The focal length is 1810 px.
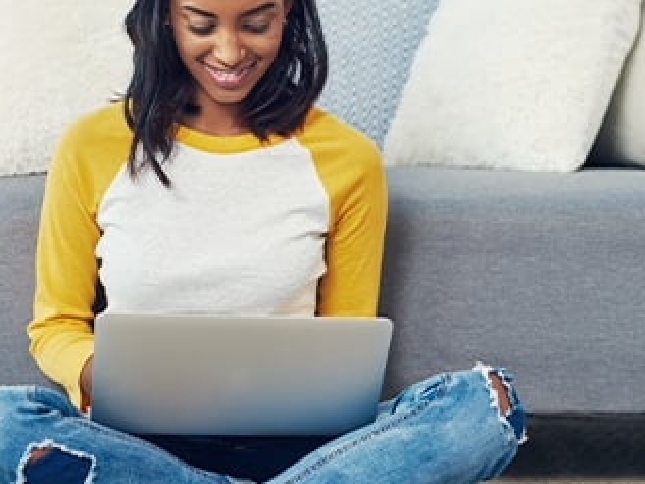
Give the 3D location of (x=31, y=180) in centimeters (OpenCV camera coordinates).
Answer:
(-41, -9, 252)

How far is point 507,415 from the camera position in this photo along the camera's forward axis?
1991mm

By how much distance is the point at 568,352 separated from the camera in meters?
2.46

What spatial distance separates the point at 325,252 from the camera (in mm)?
2212

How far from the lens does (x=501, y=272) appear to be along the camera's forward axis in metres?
2.46

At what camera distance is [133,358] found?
186cm

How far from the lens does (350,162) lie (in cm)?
220

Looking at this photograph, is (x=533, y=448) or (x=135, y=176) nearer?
(x=135, y=176)

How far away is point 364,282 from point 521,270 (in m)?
0.34

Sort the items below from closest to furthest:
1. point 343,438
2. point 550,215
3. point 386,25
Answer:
point 343,438 → point 550,215 → point 386,25

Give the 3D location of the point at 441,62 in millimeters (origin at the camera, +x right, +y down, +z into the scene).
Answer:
(186, -280, 2817)

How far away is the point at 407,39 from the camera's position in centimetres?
298

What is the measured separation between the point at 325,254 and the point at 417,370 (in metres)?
0.33

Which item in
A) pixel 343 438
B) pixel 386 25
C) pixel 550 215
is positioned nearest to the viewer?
pixel 343 438

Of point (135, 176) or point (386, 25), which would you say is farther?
point (386, 25)

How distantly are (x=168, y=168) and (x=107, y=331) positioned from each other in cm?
39

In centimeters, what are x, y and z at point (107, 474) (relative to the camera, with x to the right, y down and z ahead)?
(-23, 25, 196)

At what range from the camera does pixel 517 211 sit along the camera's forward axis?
8.08 feet

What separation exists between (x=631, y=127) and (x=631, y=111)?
26mm

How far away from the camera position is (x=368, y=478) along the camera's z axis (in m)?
1.95

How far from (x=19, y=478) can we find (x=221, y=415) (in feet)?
0.76

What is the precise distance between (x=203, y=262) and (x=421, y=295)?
17.9 inches

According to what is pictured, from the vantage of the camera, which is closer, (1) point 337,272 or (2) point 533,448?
(1) point 337,272
